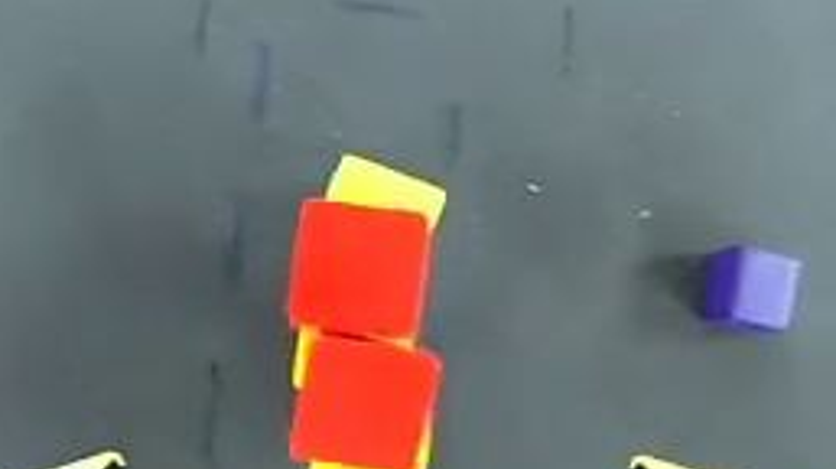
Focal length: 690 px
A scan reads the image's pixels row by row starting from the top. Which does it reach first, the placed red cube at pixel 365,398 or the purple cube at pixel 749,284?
The purple cube
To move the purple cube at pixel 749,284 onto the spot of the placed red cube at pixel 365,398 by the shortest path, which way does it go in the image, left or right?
Left
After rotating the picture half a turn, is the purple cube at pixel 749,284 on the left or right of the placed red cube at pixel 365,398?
Left
